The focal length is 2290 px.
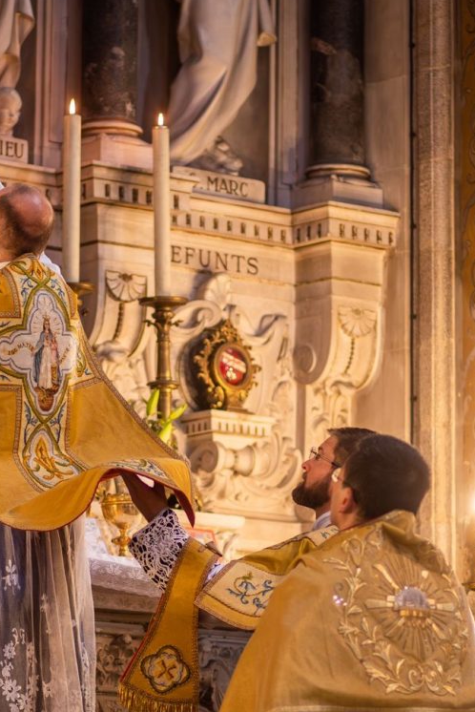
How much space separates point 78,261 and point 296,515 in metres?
2.38

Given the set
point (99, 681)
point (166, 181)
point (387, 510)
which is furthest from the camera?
point (166, 181)

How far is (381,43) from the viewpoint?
10250 millimetres

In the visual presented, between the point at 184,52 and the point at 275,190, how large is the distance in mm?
726

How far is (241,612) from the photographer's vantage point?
5.21 meters

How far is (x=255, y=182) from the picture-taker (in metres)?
9.93

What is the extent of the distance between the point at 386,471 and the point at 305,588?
344mm

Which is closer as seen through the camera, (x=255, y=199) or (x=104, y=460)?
(x=104, y=460)

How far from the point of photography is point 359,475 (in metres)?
5.22

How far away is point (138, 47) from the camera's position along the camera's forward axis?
386 inches

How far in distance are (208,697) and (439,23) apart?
13.9ft

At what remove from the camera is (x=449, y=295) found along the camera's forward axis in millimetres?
9869

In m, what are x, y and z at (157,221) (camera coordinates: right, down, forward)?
(-0.26, -0.43, 7.41)

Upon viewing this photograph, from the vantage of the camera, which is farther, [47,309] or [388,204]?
[388,204]

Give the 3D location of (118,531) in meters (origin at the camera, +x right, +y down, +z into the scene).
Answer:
(-0.37, 0.54, 7.11)

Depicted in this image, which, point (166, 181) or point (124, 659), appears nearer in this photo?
point (124, 659)

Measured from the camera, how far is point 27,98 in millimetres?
9605

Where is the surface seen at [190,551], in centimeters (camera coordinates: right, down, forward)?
(-11, 45, 528)

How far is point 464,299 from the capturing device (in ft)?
32.3

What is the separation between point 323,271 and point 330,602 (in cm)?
488

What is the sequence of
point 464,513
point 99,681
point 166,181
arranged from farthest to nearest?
point 464,513
point 166,181
point 99,681

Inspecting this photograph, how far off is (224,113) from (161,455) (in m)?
4.37

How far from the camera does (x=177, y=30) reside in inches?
391
